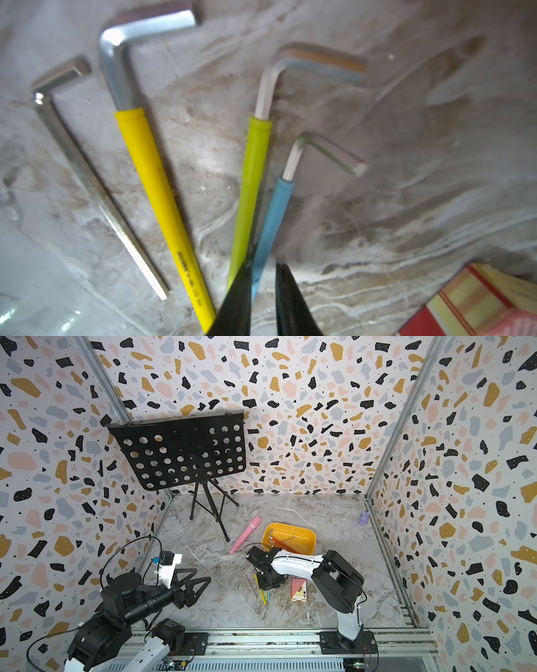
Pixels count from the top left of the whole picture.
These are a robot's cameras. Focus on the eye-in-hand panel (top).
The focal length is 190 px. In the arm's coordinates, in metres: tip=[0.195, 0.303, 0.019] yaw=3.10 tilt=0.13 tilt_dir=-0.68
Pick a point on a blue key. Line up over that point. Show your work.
Blue key: pixel (273, 214)
Where the gripper would land: (266, 270)
Gap right in the picture ≈ 0.003 m
Gap up in the picture ≈ 0.033 m
Picture right, in the arm's axes = (cos(yaw), sin(yaw)) = (cos(3.10), sin(3.10)) = (-0.999, 0.042)
Picture up, in the arm's axes = (-sin(yaw), cos(yaw)) = (-0.042, -0.999)
Move = gap right × picture right + gap up × picture up = 0.003 × (-0.999, 0.042) + 0.033 × (-0.042, -0.999) = (-0.004, -0.033) m
Goal = tip + move = (0.195, 0.303) + (-0.004, -0.033) = (0.191, 0.270) m
Length of the move = √((-0.004)² + (-0.033)²) = 0.033 m
Lined up to begin with (within 0.02 m)? 0.033 ≥ 0.02, so no
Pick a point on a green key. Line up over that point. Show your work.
Green key: pixel (251, 188)
Where the gripper would land: (266, 270)
Gap right in the picture ≈ -0.007 m
Gap up in the picture ≈ 0.046 m
Picture right, in the arm's axes = (cos(yaw), sin(yaw)) = (cos(3.10), sin(3.10)) = (-0.999, 0.042)
Picture up, in the arm's axes = (-sin(yaw), cos(yaw)) = (-0.042, -0.999)
Move = gap right × picture right + gap up × picture up = -0.007 × (-0.999, 0.042) + 0.046 × (-0.042, -0.999) = (0.005, -0.046) m
Goal = tip + move = (0.195, 0.303) + (0.005, -0.046) = (0.200, 0.257) m
Length of the move = √(0.005² + (-0.046)²) = 0.046 m
Lined up to begin with (within 0.02 m)? 0.046 ≥ 0.02, so no
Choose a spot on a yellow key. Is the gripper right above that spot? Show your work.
Yellow key: pixel (157, 186)
Where the gripper would land: (266, 270)
Gap right in the picture ≈ -0.046 m
Gap up in the picture ≈ 0.046 m
Picture right, in the arm's axes = (cos(yaw), sin(yaw)) = (cos(3.10), sin(3.10)) = (-0.999, 0.042)
Picture up, in the arm's axes = (-sin(yaw), cos(yaw)) = (-0.042, -0.999)
Move = gap right × picture right + gap up × picture up = -0.046 × (-0.999, 0.042) + 0.046 × (-0.042, -0.999) = (0.044, -0.048) m
Goal = tip + move = (0.195, 0.303) + (0.044, -0.048) = (0.239, 0.255) m
Length of the move = √(0.044² + (-0.048)²) = 0.065 m
Lined up (within 0.02 m)? 0.065 ≥ 0.02, so no
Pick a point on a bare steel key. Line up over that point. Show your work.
Bare steel key: pixel (87, 175)
Where the gripper would land: (266, 270)
Gap right in the picture ≈ -0.080 m
Gap up in the picture ≈ 0.048 m
Picture right, in the arm's axes = (cos(yaw), sin(yaw)) = (cos(3.10), sin(3.10)) = (-0.999, 0.042)
Picture up, in the arm's axes = (-sin(yaw), cos(yaw)) = (-0.042, -0.999)
Move = gap right × picture right + gap up × picture up = -0.080 × (-0.999, 0.042) + 0.048 × (-0.042, -0.999) = (0.078, -0.051) m
Goal = tip + move = (0.195, 0.303) + (0.078, -0.051) = (0.273, 0.252) m
Length of the move = √(0.078² + (-0.051)²) = 0.093 m
Lined up to begin with (within 0.02 m)? 0.093 ≥ 0.02, so no
